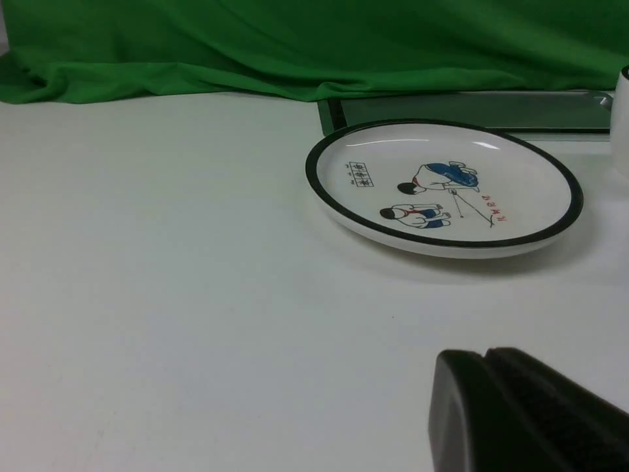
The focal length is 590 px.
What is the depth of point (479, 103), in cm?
58.4
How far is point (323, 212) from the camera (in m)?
0.425
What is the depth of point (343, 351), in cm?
31.2
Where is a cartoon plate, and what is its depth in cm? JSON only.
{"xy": [441, 187], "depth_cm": 44.0}
